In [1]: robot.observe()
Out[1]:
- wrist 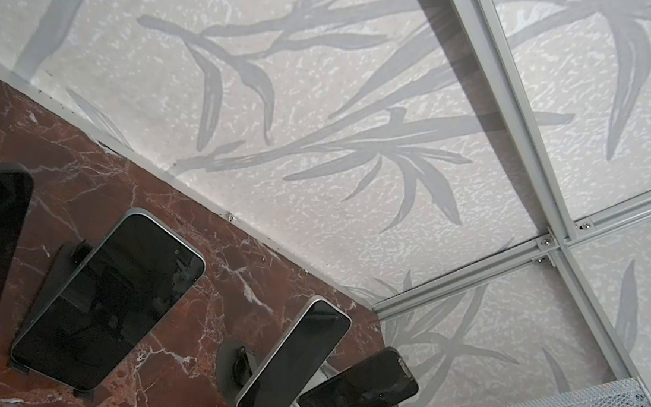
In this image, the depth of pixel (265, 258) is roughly 630 millimetres.
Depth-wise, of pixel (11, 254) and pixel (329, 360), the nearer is pixel (11, 254).
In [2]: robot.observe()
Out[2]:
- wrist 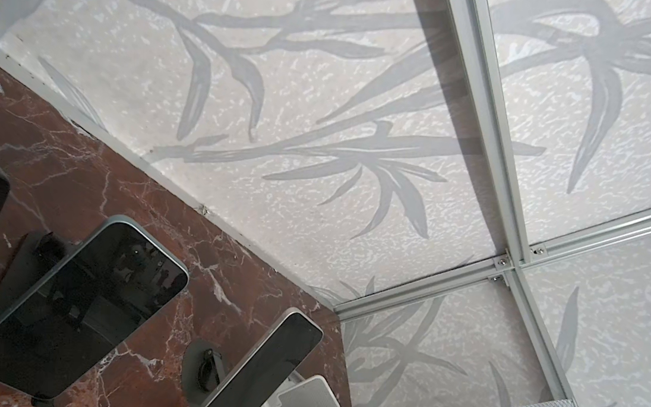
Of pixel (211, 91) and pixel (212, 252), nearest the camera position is pixel (211, 91).
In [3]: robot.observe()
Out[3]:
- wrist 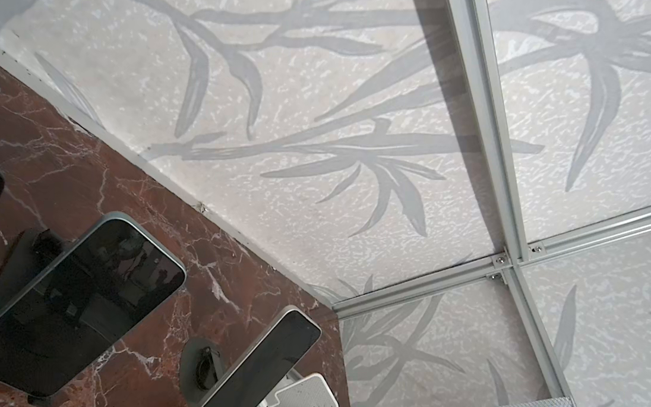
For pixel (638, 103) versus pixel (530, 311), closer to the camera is pixel (638, 103).
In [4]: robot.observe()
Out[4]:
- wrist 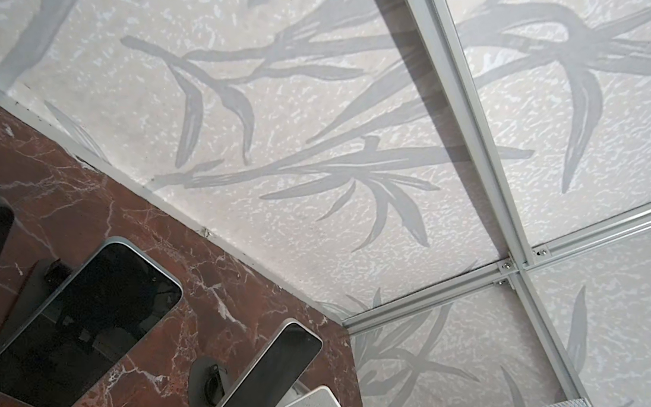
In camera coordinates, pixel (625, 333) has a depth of 746 millimetres.
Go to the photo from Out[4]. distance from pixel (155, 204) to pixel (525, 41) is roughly 494 millimetres
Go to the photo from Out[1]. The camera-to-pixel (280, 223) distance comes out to 685 millimetres.
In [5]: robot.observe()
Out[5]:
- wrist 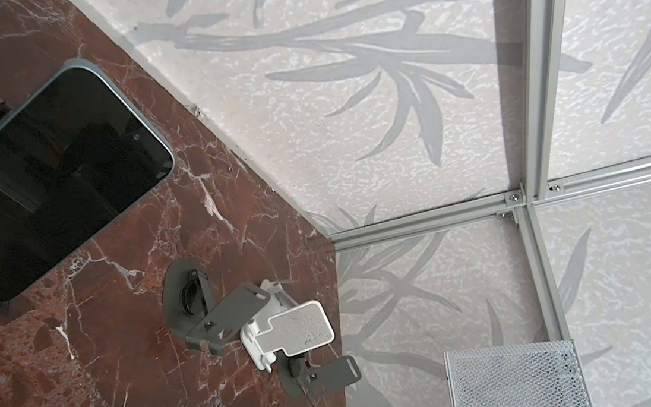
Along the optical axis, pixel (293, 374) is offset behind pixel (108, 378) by 275 millimetres.
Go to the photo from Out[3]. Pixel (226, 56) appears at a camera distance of 441 millimetres.
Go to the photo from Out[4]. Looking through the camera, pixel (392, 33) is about 473 millimetres away.
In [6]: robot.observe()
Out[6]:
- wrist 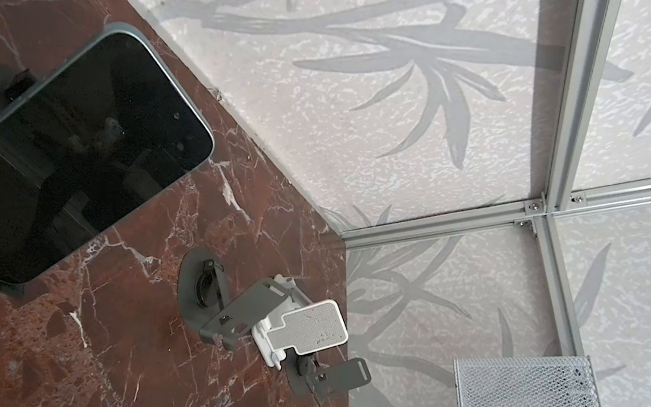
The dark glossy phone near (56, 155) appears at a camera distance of 171 millimetres.
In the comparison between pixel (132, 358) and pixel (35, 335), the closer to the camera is pixel (35, 335).
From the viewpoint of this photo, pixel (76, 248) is 203 millimetres away.
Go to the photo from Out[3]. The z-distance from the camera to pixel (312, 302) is 815 millimetres.
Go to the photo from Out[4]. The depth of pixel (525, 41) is 519 millimetres.
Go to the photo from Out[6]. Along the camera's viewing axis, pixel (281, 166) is 659 millimetres out.
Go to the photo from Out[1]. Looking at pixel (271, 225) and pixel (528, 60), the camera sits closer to pixel (528, 60).
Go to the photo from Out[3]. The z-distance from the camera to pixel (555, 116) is 601 millimetres.
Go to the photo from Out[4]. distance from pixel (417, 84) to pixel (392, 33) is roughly 76 millimetres
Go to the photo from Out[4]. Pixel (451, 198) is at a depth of 707 millimetres.
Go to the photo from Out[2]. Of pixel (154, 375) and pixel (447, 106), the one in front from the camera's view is pixel (154, 375).
